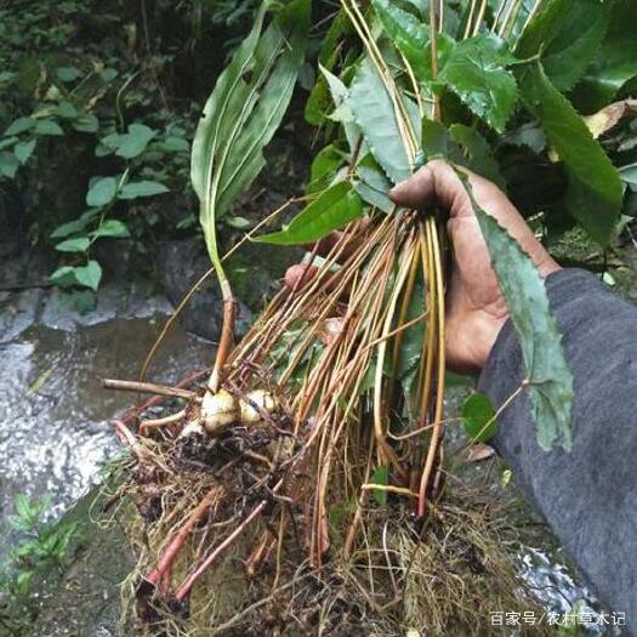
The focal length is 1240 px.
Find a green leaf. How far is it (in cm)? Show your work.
Location: (533, 333)
Edge pixels: (467, 182), (569, 449)
Size in pixels = √((569 - 467)² + (449 - 182)²) = 286 px
Actual size ≈ 18.1 cm
Distance = focal length × actual size / size in pixels = 1240 × 18.1 / 286 = 78.5 cm
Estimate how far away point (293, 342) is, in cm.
99.2
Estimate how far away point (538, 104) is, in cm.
93.8
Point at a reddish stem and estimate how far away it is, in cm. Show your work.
Location: (216, 553)
Edge pixels: (176, 599), (265, 500)
Size in pixels = √((265 - 176)² + (599 - 500)²) = 133 px
Actual size ≈ 9.0 cm
Distance = focal length × actual size / size in pixels = 1240 × 9.0 / 133 = 83.9 cm
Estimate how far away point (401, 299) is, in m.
0.958
